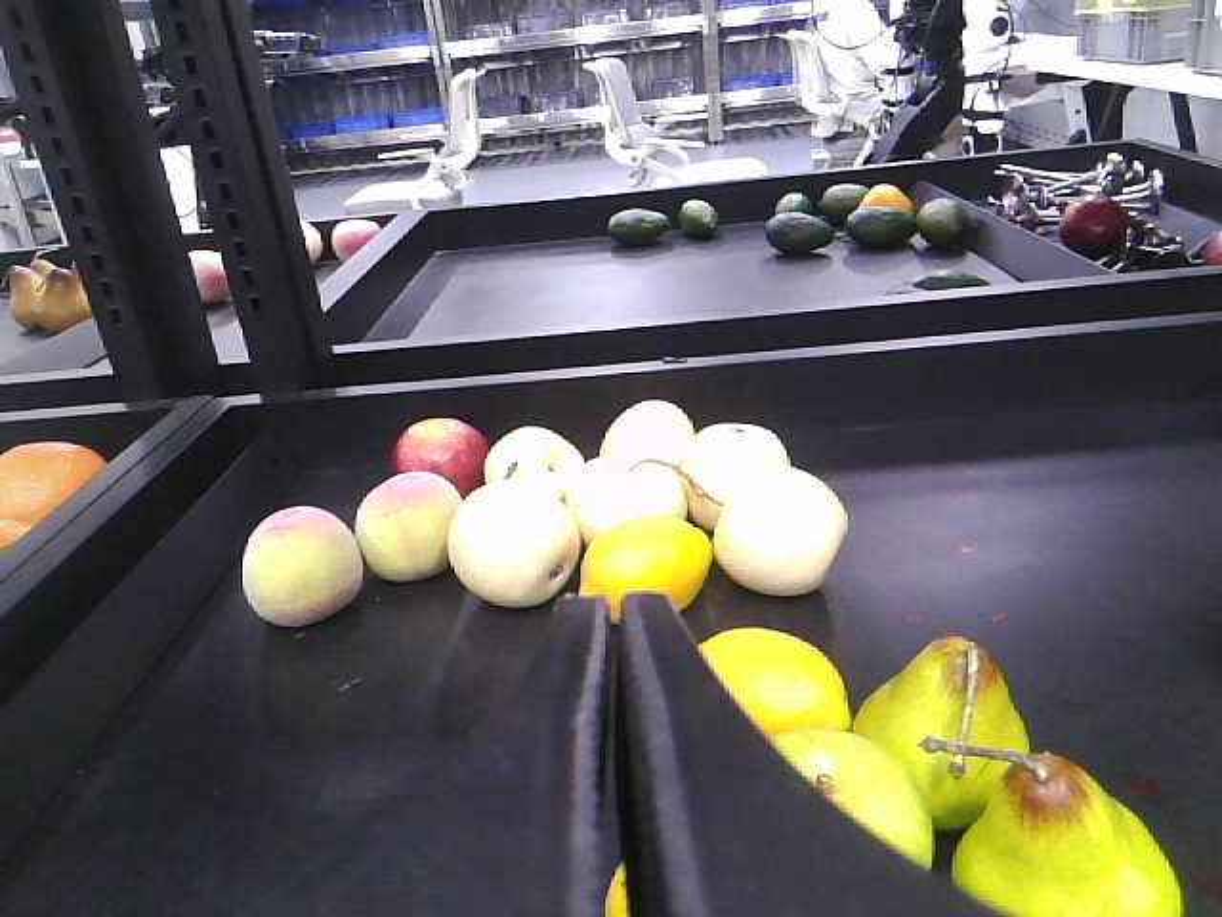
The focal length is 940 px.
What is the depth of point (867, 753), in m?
0.387
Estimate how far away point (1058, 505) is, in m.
0.676
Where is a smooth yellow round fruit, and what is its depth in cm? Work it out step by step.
Position in the image: (646, 553)
Edge pixels: (580, 575), (710, 556)
Apparent span = √((710 − 580)² + (575 − 556)²) = 131 px
Real span ≈ 8.4 cm
Distance from the camera = focal length × real span ÷ apparent span = 940 × 8.4 ÷ 131 = 60.3 cm
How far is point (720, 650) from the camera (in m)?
0.476
